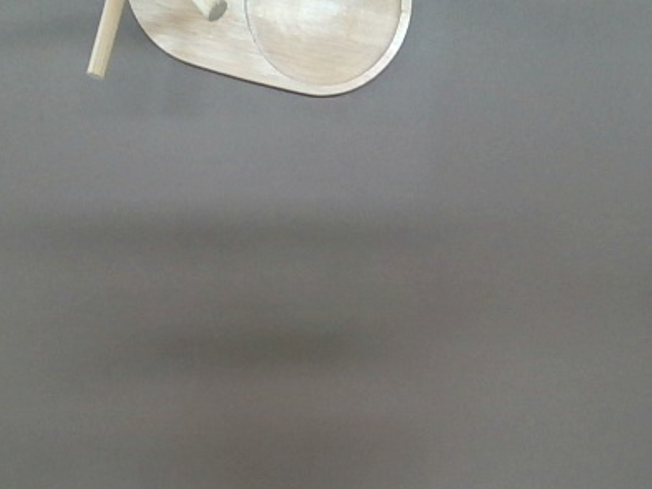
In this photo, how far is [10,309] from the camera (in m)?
0.55

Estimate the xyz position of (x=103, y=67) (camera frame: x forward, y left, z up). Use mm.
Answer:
(358, 123, 98)

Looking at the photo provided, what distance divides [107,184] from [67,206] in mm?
39

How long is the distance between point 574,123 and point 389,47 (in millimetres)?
169

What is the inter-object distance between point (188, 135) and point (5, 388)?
0.934 ft

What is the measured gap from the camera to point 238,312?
56.3 centimetres

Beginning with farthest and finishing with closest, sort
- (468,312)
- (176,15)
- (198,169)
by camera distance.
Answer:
1. (468,312)
2. (198,169)
3. (176,15)

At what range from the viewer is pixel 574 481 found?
2.055 feet

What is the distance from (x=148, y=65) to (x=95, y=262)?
6.67 inches

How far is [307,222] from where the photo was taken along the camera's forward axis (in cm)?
55.1

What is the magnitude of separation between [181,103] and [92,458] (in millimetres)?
337

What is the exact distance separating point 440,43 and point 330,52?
89 millimetres

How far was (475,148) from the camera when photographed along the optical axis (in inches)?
21.61

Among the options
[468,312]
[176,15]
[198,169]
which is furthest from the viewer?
[468,312]

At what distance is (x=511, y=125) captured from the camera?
0.55 metres

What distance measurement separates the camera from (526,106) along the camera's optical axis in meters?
0.55

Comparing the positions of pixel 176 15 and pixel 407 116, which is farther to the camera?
pixel 407 116

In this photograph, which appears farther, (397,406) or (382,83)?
(397,406)

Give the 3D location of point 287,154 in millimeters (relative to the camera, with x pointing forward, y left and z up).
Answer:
(537, 32, 73)

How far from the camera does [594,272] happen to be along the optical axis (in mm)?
581

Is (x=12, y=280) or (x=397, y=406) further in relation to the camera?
(x=397, y=406)

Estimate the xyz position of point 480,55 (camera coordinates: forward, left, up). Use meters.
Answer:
(0.534, -0.123, 0.150)

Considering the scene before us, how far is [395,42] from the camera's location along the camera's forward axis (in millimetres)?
516
